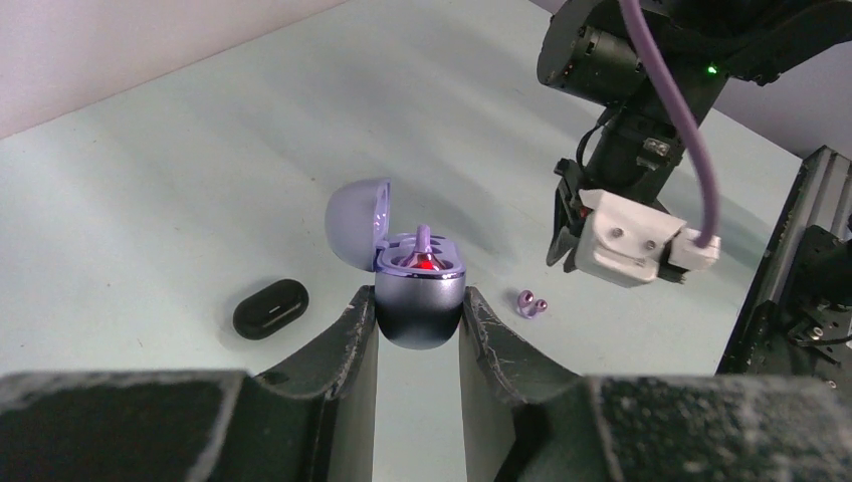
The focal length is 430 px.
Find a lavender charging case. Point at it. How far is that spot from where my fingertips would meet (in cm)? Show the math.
Where the fingertips would meet: at (424, 297), depth ~ 14.9 cm
Lavender charging case: at (418, 293), depth ~ 12.0 cm
Ahead = object depth - fingertip depth = 12.0 - 14.9 = -2.9 cm
Right of the fingertips ~ -0.1 cm
Down from the fingertips ~ -0.5 cm
Distance = sqrt(ahead**2 + right**2 + down**2) = sqrt((-2.9)**2 + (-0.1)**2 + (-0.5)**2) = 2.9 cm
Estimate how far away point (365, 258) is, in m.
0.12
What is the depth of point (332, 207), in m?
0.12
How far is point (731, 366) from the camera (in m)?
0.45
